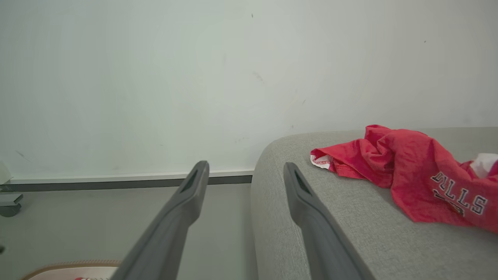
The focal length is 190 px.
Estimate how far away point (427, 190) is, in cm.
20.9
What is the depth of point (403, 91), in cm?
64.4
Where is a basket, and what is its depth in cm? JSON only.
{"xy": [70, 269], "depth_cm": 37.5}
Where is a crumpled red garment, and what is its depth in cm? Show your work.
Position in the image: (408, 175)
Edge pixels: (399, 207), (425, 134)
Apparent size = √((425 − 399)² + (207 − 134)²) = 77 px
True size ≈ 9.1 cm
Depth = focal length × true size ÷ apparent size = 190 × 9.1 ÷ 77 = 22.5 cm
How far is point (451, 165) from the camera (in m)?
0.173
